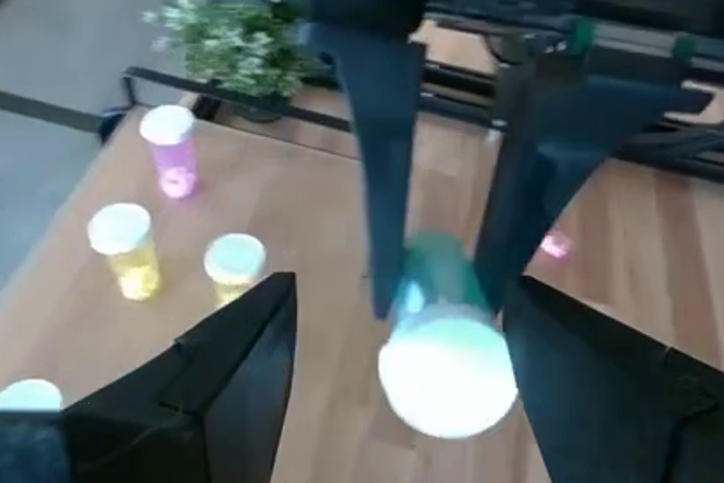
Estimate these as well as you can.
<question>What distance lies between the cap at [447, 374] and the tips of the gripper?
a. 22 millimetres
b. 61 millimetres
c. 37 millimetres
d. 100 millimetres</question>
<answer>a</answer>
